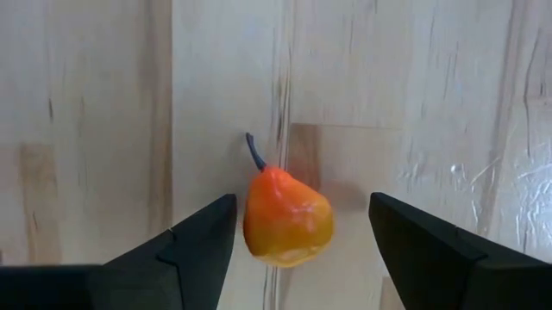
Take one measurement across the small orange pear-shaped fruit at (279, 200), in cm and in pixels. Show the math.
Real size ~ 2.6 cm
Edges: (247, 199), (328, 203)
Apparent size = sqrt((328 - 247)**2 + (203 - 199)**2) = 81 px
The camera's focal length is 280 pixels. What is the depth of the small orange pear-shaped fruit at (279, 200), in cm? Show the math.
Distance = focal length * real size / apparent size = 280 * 2.6 / 81 = 9.0 cm
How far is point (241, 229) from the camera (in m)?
0.111
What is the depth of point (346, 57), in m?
0.102
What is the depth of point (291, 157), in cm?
10.7
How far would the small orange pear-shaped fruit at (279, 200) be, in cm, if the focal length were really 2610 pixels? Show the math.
Distance = focal length * real size / apparent size = 2610 * 2.6 / 81 = 83.8 cm
